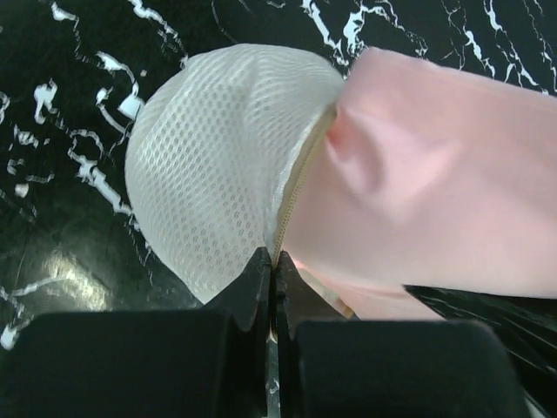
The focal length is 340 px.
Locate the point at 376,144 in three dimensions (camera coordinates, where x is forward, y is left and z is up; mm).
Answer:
(113, -32, 22)

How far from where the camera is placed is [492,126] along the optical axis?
0.101m

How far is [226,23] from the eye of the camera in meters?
0.224

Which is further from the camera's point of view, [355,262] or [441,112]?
[355,262]

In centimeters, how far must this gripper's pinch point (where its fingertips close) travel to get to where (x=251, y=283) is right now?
4.9

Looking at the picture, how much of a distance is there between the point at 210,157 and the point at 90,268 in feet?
0.403

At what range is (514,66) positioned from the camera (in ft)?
1.079

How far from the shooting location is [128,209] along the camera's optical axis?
0.713ft

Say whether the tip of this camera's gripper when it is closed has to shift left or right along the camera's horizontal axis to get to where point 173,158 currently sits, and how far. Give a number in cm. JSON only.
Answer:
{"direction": "left", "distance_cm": 4.8}

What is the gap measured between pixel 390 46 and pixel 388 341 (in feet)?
0.958

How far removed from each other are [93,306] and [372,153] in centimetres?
20.0

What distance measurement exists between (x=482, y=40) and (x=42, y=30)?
346 millimetres

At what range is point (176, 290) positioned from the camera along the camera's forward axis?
23.5cm

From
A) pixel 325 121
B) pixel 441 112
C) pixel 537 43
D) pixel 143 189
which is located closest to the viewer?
pixel 441 112

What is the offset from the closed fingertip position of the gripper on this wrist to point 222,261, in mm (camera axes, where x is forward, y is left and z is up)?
(6, 24, -3)

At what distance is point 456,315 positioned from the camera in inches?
5.18

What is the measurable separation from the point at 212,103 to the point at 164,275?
0.129 meters

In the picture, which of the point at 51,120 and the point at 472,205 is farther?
the point at 51,120

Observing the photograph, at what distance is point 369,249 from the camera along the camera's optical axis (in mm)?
124

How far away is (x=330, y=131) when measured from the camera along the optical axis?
0.405 ft

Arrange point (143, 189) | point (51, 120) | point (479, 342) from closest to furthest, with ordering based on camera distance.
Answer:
point (479, 342), point (143, 189), point (51, 120)

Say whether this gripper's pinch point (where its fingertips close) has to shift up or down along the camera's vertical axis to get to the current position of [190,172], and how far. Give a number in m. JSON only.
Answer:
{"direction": "up", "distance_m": 0.037}

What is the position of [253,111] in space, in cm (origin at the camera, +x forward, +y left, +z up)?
(14.7, 1.1, 4.3)

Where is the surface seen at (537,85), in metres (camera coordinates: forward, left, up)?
(0.345, -0.265, 0.130)

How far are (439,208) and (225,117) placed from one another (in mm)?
97

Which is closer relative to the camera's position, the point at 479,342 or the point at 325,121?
the point at 479,342

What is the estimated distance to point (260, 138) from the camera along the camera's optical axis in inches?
5.60
